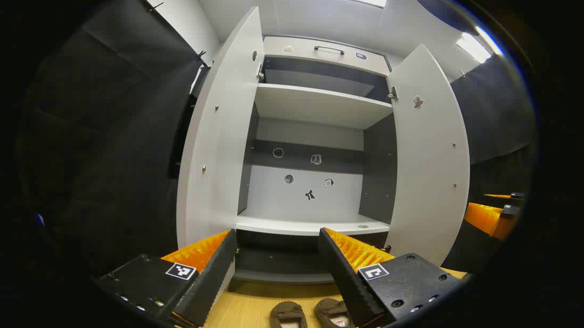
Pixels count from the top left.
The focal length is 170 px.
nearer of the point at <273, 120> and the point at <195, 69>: The point at <273, 120>.
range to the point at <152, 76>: 50.2 cm.
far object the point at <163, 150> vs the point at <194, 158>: The point at <163, 150>.
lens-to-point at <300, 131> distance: 67.2 cm.
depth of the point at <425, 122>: 33.8 cm.
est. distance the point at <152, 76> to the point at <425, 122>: 109.7 cm.
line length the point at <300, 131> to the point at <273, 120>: 12.1 cm.
